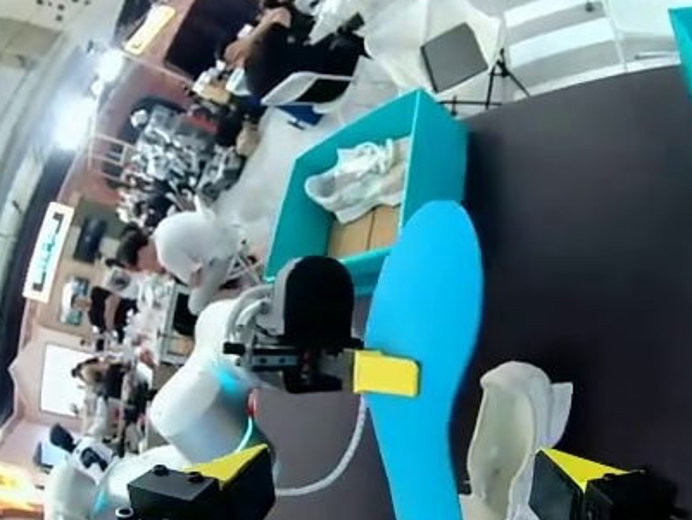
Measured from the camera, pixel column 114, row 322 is 132.1 in away.
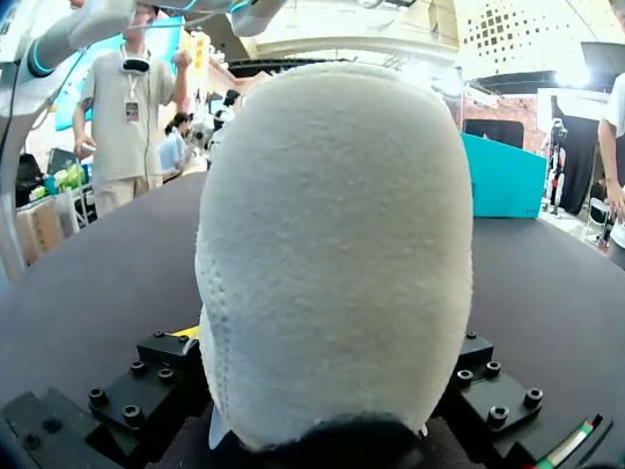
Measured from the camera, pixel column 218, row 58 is 176.5 in away.
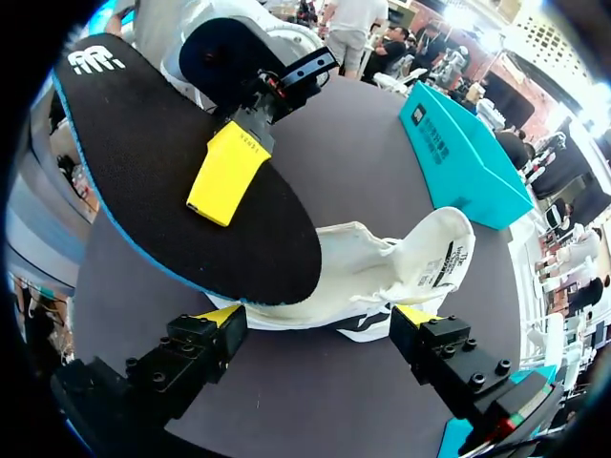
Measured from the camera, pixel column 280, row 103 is 4.3 in away.
